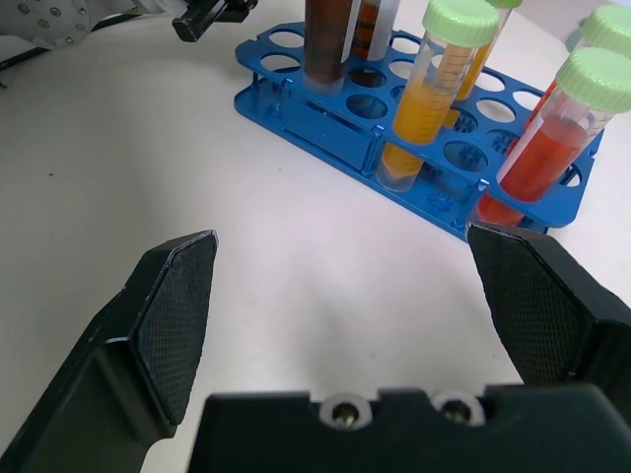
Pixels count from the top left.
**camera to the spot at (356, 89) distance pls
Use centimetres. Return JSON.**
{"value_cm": 26.2}

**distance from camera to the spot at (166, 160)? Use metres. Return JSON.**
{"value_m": 0.261}

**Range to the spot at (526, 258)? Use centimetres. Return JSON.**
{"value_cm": 7.7}

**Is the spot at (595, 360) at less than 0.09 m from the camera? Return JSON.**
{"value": true}

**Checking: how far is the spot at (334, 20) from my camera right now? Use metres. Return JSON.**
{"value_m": 0.212}

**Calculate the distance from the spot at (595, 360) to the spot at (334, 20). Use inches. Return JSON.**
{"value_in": 8.0}

